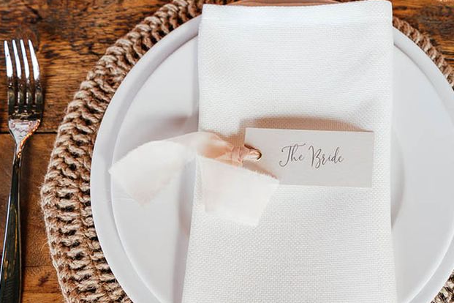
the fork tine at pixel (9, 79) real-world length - 5.3 centimeters
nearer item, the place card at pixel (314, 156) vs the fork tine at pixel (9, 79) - the place card
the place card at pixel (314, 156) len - 8.1 centimeters
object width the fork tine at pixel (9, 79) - 0.4 centimeters
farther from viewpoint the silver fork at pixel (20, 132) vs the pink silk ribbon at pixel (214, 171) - the silver fork
